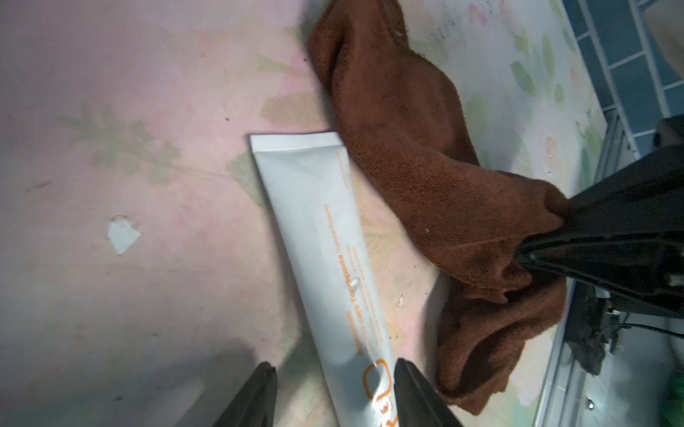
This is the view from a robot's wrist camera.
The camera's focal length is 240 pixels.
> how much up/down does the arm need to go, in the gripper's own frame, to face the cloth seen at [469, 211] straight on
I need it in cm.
About 3.6 cm up.
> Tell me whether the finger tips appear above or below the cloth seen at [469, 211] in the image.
In the image, the finger tips are below the cloth seen at [469, 211].
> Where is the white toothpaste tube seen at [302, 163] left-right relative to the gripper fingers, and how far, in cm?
1.6 cm left, roughly.
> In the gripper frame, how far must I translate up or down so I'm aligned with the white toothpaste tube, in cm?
That's 6.0 cm up, gripper frame.
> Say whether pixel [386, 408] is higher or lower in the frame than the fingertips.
In the frame, pixel [386, 408] appears lower than the fingertips.
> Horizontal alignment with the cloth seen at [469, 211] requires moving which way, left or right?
Right, as far as I can tell.
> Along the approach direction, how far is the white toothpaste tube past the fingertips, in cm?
It's 5.1 cm.
